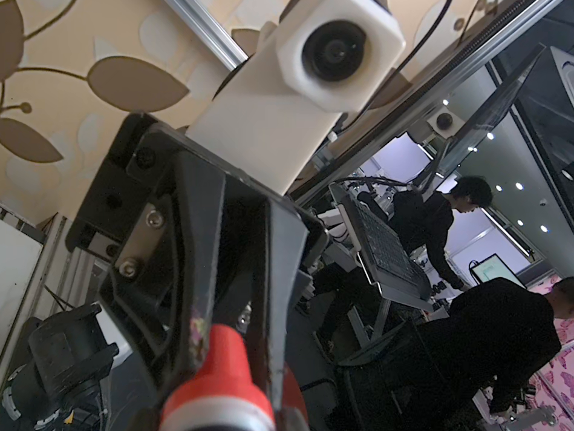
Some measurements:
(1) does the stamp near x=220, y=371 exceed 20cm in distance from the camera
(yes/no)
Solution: No.
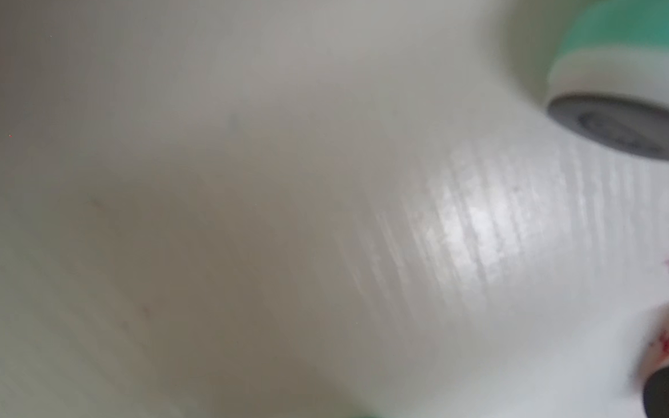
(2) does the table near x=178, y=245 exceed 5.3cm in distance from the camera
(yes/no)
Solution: Yes.
